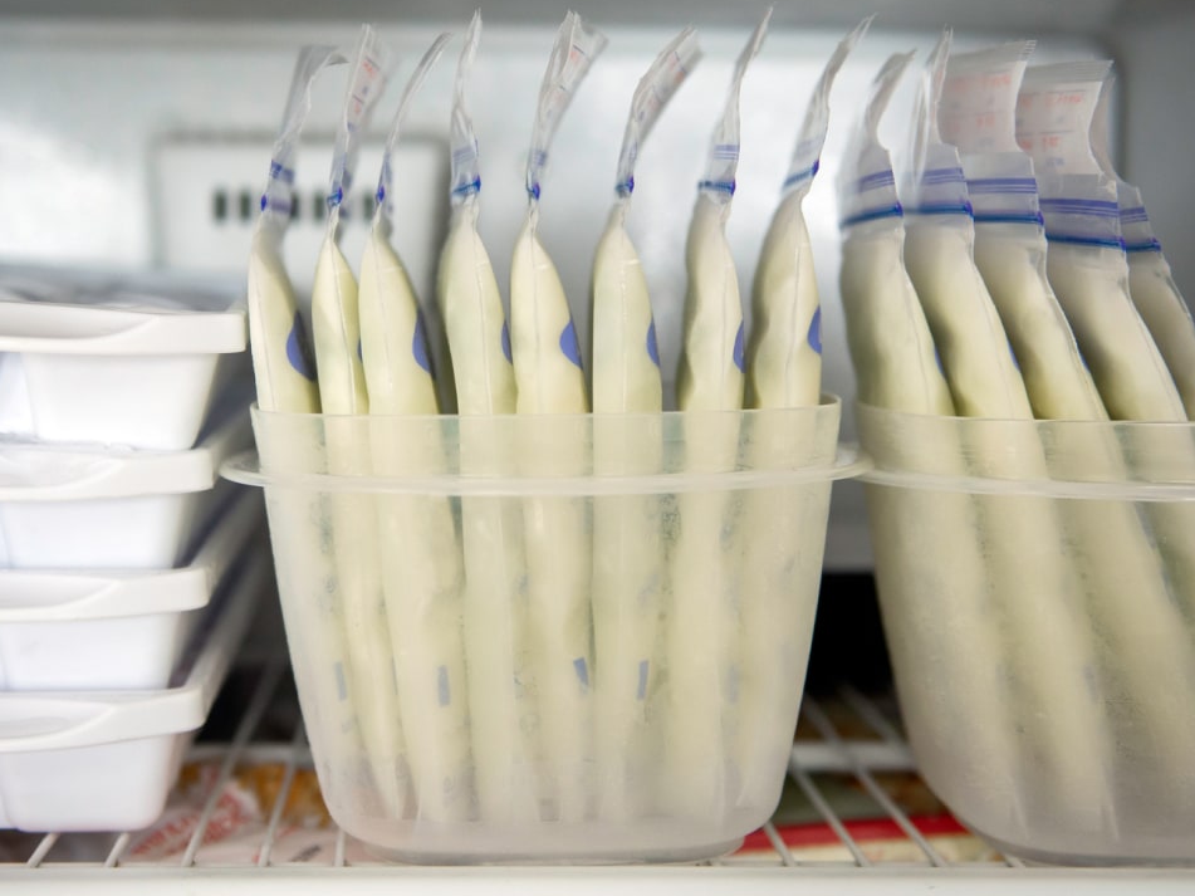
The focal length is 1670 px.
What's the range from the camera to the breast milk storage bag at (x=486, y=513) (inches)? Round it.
15in
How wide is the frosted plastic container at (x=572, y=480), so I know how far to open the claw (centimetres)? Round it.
13cm
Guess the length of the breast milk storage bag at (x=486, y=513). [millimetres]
189mm
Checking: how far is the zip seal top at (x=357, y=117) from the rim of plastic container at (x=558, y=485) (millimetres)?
104mm
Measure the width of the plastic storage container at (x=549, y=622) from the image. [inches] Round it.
5in
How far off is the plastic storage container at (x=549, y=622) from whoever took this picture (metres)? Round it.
0.39m
